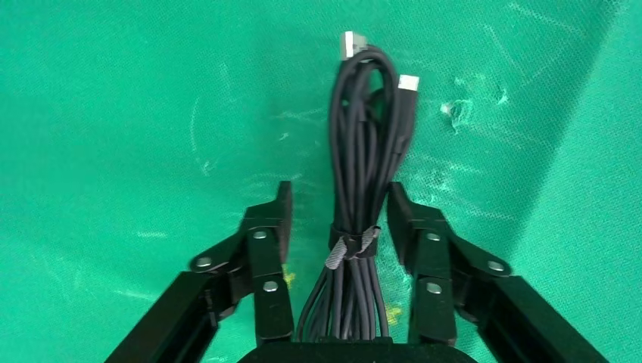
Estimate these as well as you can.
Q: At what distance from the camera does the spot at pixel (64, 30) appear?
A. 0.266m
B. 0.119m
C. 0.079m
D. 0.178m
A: D.
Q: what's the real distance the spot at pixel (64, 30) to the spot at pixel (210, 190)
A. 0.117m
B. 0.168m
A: A.
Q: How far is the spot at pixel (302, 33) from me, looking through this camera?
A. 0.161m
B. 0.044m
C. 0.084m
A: A.
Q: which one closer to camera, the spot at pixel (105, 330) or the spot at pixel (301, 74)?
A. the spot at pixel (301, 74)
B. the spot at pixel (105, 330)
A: A.
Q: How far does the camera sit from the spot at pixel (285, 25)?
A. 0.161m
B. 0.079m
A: A.
